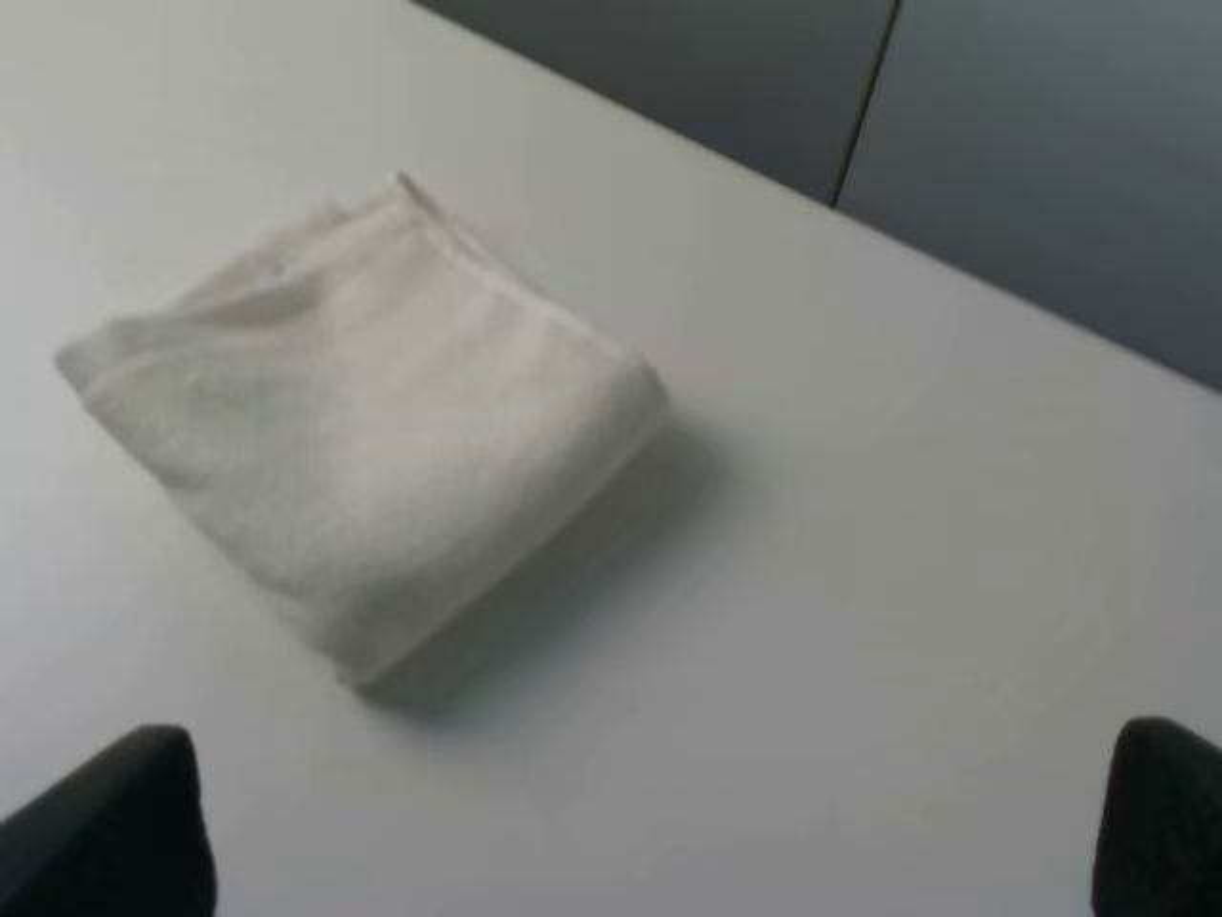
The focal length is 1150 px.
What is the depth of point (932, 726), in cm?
43.5
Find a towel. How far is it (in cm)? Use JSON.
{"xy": [361, 432], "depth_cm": 43.2}
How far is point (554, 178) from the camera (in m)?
0.537
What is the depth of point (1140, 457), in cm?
48.3
